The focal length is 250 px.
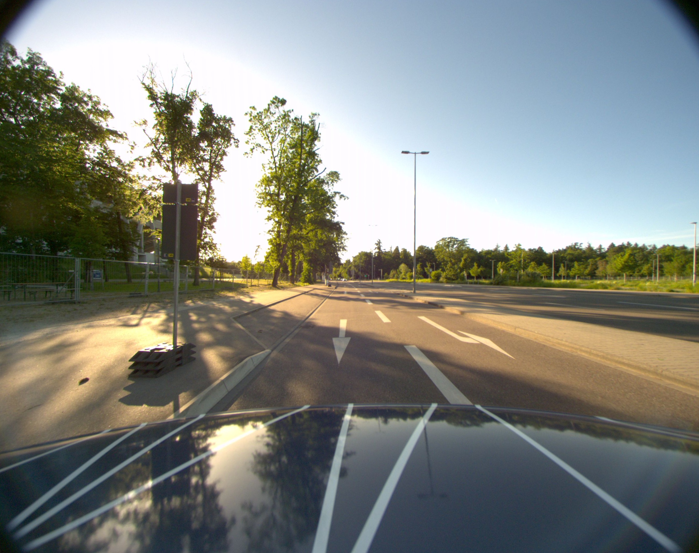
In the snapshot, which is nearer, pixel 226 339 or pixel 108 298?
pixel 226 339

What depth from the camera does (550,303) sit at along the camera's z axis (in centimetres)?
1339

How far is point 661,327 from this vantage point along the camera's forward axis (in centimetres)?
711

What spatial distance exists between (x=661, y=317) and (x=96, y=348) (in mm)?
16847

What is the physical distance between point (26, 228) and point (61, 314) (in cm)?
1561

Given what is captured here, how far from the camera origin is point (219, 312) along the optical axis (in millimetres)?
10752

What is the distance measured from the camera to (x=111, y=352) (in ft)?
16.6

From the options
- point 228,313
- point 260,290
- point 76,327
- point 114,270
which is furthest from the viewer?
point 114,270

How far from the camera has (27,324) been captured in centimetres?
714

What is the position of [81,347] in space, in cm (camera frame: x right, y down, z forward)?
(-578, 153, 536)

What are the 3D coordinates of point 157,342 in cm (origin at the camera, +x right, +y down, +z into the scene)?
(-462, 157, 595)

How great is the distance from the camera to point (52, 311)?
9292 millimetres

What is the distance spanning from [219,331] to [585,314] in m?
13.3

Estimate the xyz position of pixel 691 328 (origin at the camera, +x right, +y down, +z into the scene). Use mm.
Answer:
(9886, 1493, 7055)

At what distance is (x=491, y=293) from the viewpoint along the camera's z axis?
819 inches

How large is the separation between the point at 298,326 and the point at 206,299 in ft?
30.1

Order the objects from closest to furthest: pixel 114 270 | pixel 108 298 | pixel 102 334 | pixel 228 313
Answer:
pixel 102 334, pixel 228 313, pixel 108 298, pixel 114 270

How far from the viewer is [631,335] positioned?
6.28 metres

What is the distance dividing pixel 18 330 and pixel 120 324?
1943 millimetres

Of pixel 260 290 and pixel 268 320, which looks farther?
pixel 260 290

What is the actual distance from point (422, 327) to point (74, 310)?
13091 mm

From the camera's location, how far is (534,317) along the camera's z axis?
8.65 m

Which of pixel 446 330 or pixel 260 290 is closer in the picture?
pixel 446 330
